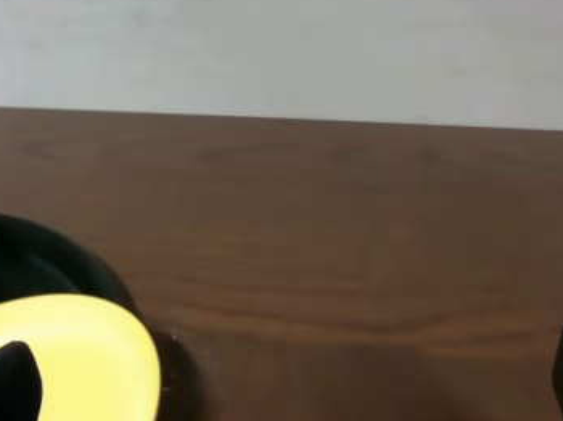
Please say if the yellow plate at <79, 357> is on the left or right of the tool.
From what I can see, left.

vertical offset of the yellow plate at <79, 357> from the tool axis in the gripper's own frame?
Move 0.128 m down.

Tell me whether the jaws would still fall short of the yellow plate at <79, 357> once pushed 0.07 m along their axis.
Yep

